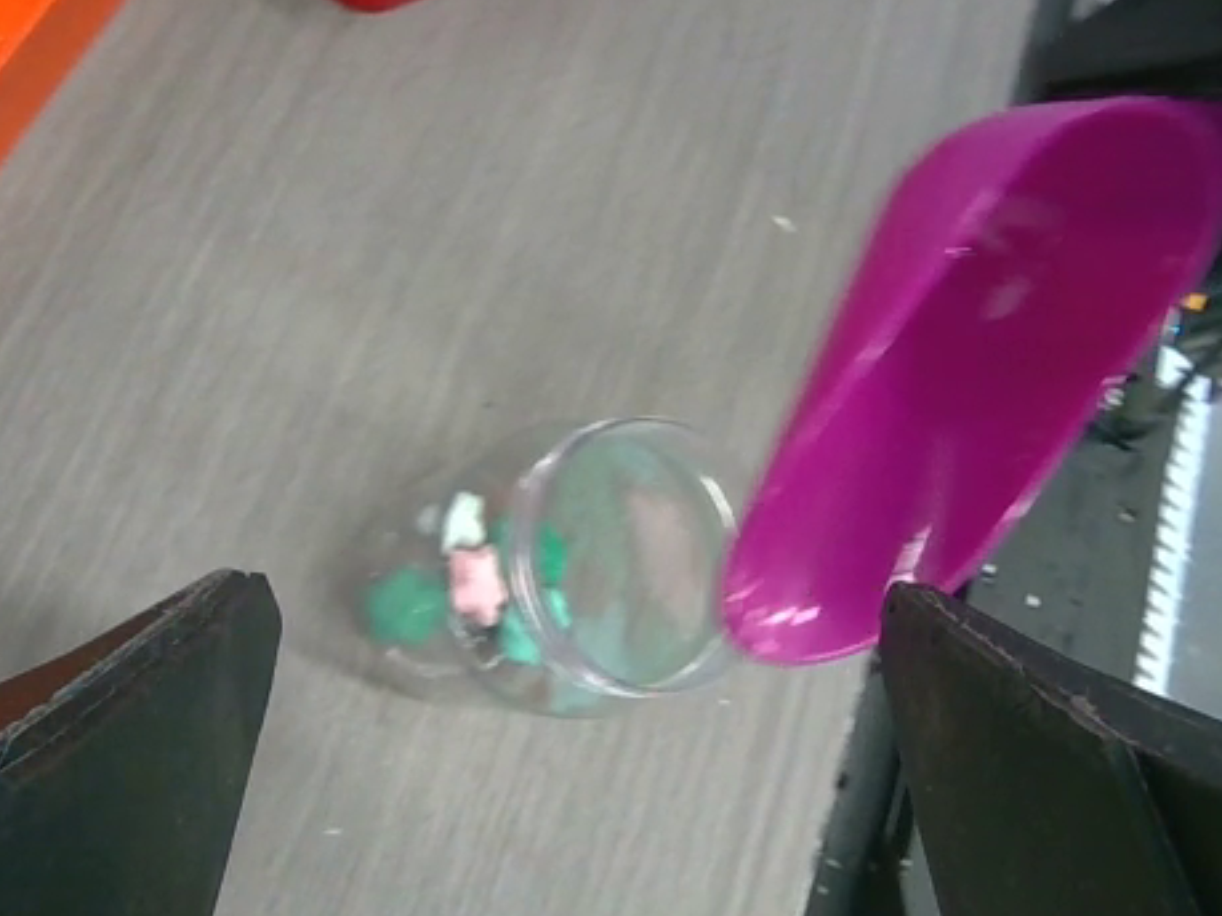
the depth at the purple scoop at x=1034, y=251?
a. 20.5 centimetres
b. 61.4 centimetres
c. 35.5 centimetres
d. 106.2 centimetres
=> a.
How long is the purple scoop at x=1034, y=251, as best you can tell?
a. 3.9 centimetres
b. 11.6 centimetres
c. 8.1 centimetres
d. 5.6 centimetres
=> b.
